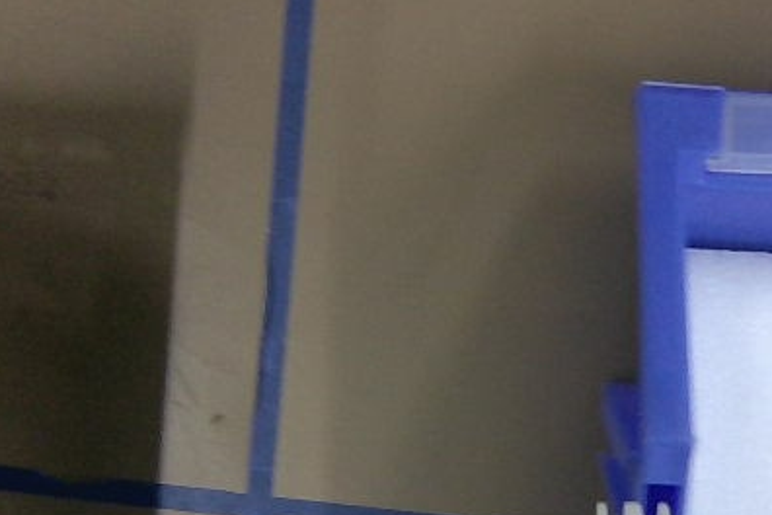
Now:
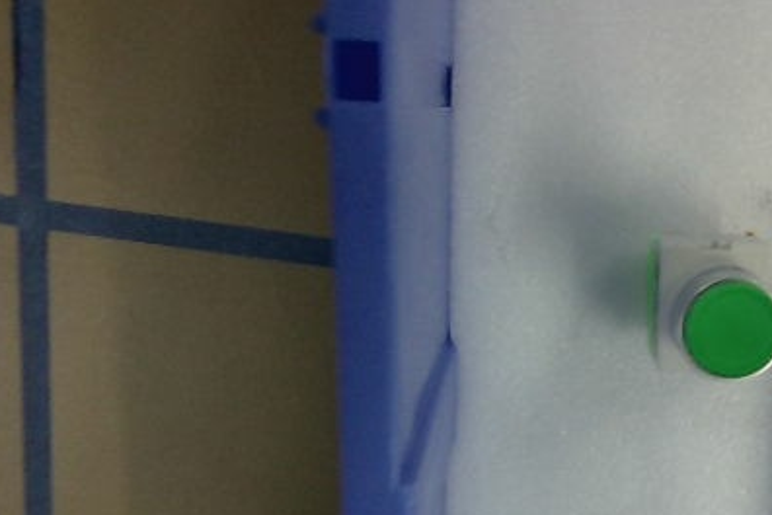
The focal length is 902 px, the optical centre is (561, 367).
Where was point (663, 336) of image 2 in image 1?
out of view
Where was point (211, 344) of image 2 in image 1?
out of view
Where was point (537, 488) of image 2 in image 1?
out of view
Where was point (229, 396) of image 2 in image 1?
out of view
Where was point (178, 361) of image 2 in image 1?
out of view
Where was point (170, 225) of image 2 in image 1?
out of view
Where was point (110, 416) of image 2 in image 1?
out of view
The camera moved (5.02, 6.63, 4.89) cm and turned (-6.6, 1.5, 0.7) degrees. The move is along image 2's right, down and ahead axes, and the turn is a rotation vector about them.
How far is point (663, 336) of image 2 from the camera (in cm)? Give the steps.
In image 1: out of view, so can't triangulate
Depth by eye ~ 30.2 cm
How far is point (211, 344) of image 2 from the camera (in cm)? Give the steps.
In image 1: out of view, so can't triangulate
Depth by eye ~ 31.2 cm
